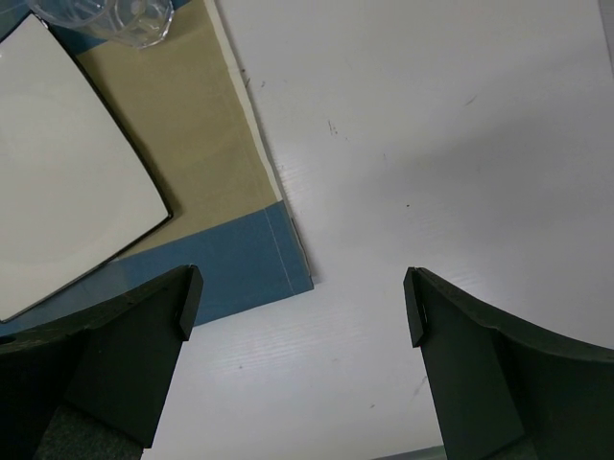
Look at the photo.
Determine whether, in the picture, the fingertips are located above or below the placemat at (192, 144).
The fingertips appear below the placemat at (192, 144) in the picture.

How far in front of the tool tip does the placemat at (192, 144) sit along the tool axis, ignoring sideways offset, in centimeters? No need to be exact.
20 cm forward.

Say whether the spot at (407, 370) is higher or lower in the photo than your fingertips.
The spot at (407, 370) is lower in the photo.

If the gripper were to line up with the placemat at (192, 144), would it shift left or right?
Left, no doubt.

